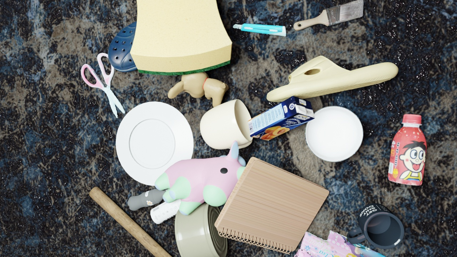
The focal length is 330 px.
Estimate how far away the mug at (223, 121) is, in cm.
72.8
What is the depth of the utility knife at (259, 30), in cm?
74.6
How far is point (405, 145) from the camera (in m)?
0.623
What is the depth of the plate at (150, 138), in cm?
80.6
